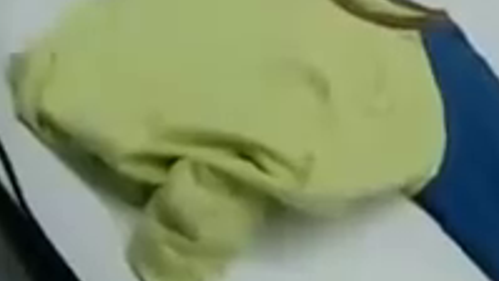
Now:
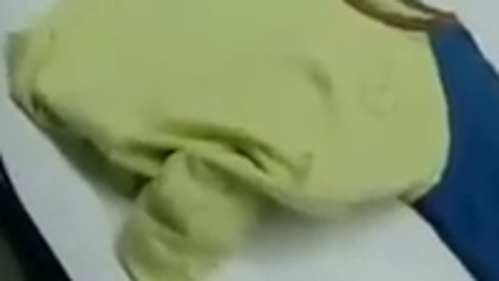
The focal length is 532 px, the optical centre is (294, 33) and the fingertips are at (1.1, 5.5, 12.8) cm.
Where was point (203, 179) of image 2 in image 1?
[209, 184]
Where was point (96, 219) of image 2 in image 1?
[106, 229]
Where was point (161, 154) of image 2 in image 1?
[166, 162]
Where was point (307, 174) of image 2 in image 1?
[308, 175]
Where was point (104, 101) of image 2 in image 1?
[108, 115]
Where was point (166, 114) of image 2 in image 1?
[169, 123]
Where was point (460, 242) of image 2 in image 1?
[461, 232]
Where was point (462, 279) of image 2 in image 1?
[465, 267]
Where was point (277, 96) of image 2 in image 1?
[274, 101]
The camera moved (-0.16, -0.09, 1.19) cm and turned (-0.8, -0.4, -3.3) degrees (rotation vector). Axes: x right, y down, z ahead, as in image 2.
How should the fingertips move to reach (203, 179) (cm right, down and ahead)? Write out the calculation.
In image 1: (209, 184)
Lens distortion: small
Corrected for the turn = (209, 184) rotated by (0.8, 0.4, 3.3) degrees = (205, 171)
Shift in y = 171 - 179 = -8 px, too small to triangulate
Depth ≈ 28.5 cm
Right of the camera ≈ -5.0 cm
Down from the camera ≈ 8.1 cm
Offset = (right, down, depth) - fingertips = (-5.0, 8.1, 28.5) - (1.1, 5.5, 12.8) = (-6.1, 2.6, 15.7) cm
Between the fingers? no
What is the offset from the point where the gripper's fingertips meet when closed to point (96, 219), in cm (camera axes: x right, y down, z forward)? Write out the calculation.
In image 1: (106, 229)
Lens distortion: too large to triangulate
Depth ≈ 29.4 cm
Right of the camera ≈ -12.0 cm
Down from the camera ≈ 11.3 cm
Offset = (right, down, depth) - fingertips = (-12.0, 11.3, 29.4) - (1.1, 5.5, 12.8) = (-13.1, 5.8, 16.6) cm
Between the fingers? no
